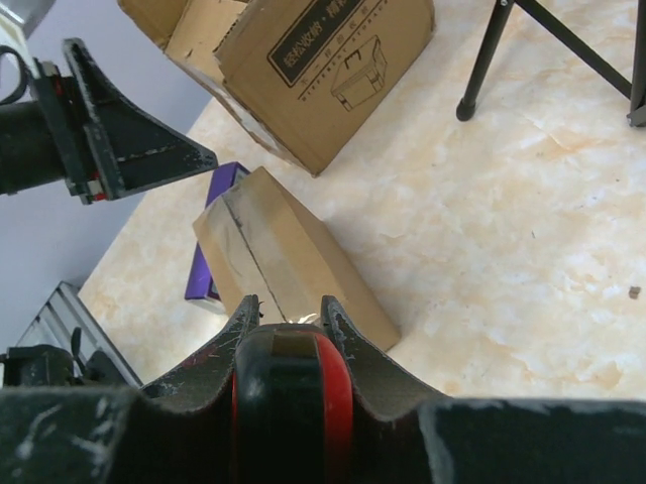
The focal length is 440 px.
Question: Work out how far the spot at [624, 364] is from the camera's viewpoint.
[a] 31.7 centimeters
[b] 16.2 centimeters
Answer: a

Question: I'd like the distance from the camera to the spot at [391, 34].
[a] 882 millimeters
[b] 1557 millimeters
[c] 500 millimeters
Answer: c

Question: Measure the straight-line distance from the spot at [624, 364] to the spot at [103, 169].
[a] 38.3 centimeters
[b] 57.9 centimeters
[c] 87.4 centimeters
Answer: a

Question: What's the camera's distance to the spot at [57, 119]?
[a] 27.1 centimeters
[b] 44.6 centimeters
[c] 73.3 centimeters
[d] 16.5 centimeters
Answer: a

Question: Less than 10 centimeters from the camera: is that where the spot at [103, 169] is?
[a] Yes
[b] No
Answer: b

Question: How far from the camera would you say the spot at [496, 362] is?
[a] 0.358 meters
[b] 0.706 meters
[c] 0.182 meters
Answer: a

